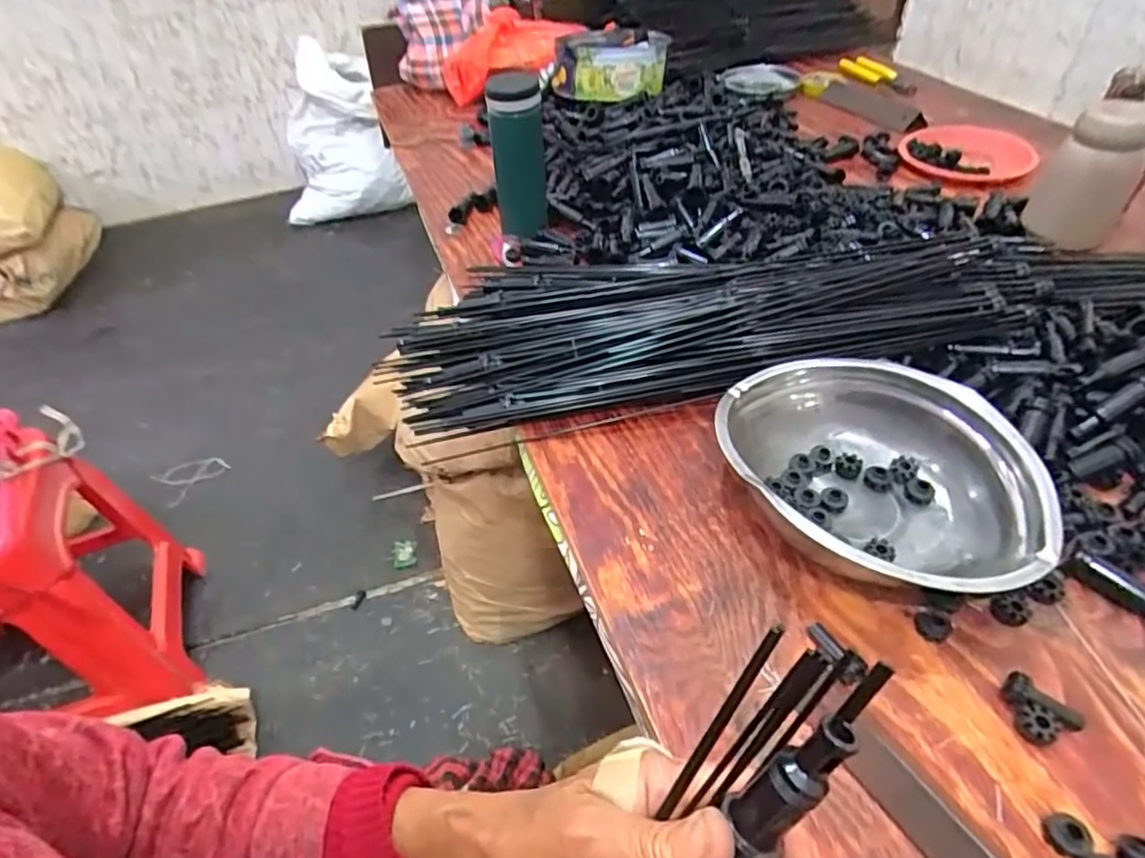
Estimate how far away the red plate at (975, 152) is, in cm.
88.1
